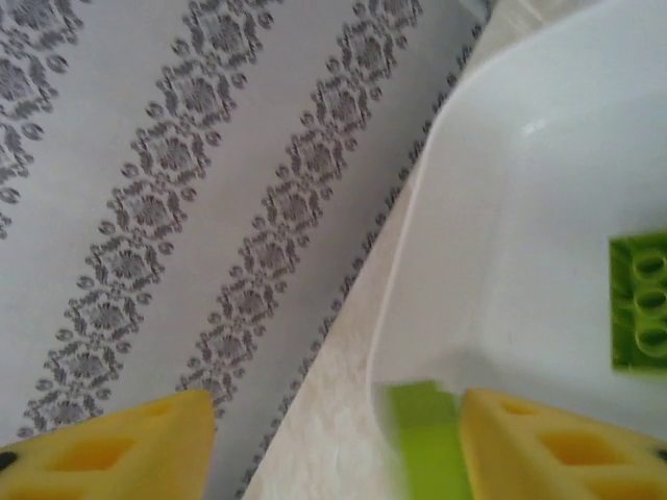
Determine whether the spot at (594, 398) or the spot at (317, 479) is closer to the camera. the spot at (594, 398)
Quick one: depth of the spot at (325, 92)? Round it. about 0.42 m
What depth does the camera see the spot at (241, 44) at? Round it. about 0.38 m
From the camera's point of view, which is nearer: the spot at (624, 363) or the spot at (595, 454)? the spot at (595, 454)
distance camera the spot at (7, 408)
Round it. about 0.41 m
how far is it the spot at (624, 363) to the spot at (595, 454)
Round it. about 0.14 m
